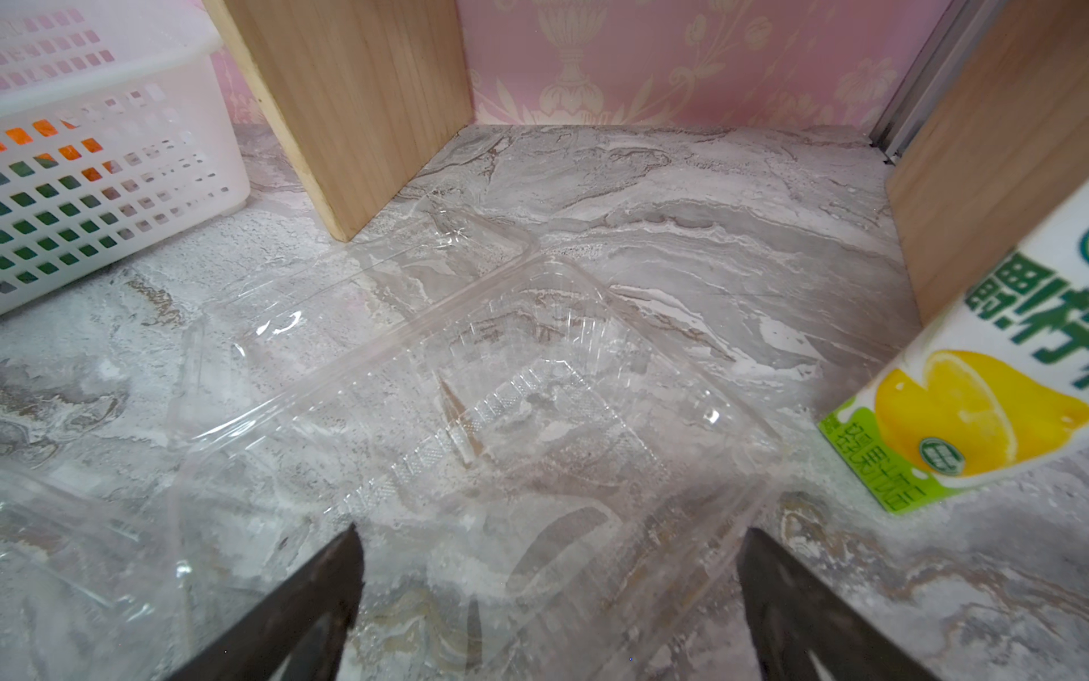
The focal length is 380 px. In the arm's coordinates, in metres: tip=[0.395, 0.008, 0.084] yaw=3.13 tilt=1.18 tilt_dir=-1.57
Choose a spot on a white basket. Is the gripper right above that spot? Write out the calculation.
White basket: pixel (119, 157)
Going straight down, the gripper lands at: (550, 603)
Offset right in the picture ≈ -0.260 m
Offset up in the picture ≈ 0.199 m
Picture right, in the arm's axes = (cos(yaw), sin(yaw)) = (cos(3.13), sin(3.13)) = (-1.000, 0.012)
Picture up, in the arm's axes = (-sin(yaw), cos(yaw)) = (-0.012, -1.000)
Move = offset right × picture right + offset up × picture up = -0.260 × (-1.000, 0.012) + 0.199 × (-0.012, -1.000) = (0.258, -0.202) m
New position = tip + move = (0.395, 0.008) + (0.258, -0.202) = (0.653, -0.194) m
Length of the move = √(0.258² + (-0.202)²) = 0.328 m
Lined up (within 0.02 m)? 0.328 ≥ 0.02, so no
